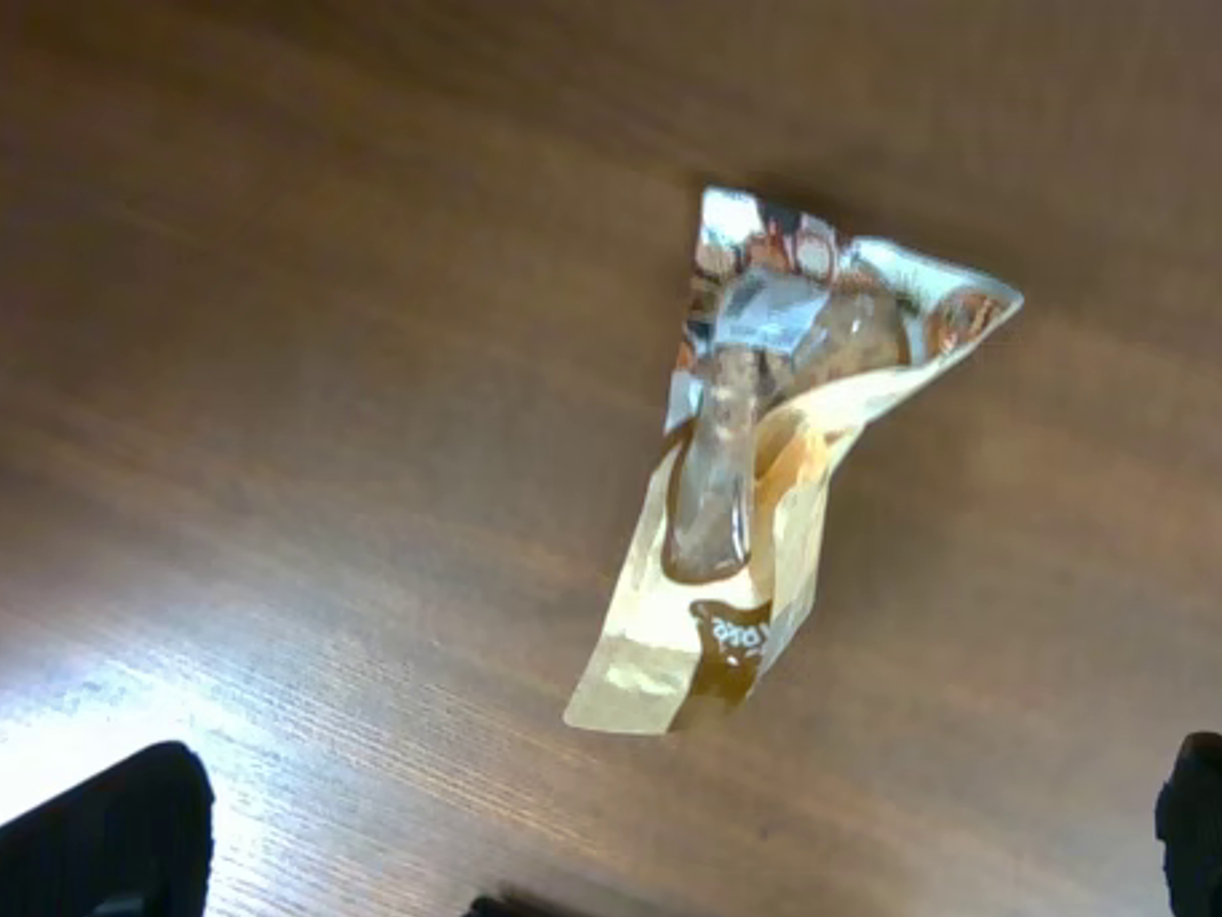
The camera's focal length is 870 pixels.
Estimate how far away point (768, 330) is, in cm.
33.2
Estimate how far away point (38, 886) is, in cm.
7.0
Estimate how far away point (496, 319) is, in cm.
38.0
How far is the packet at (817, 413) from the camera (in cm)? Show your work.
Physical span ≈ 17.8 cm
Opposite edges: (741, 698), (864, 239)
Span in the image = √((864 - 741)² + (698 - 239)²) = 475 px
Depth = focal length · physical span / span in the image = 870 · 17.8 / 475 = 32.6 cm
